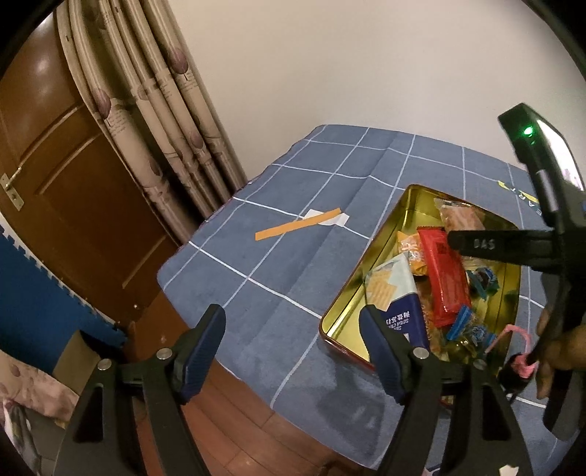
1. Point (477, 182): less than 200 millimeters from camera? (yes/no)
no
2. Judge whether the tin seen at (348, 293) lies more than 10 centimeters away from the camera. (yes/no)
yes
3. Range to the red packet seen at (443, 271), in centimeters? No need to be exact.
19 centimeters
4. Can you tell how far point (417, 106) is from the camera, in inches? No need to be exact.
15 inches
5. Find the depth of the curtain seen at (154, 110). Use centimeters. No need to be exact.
61 centimeters
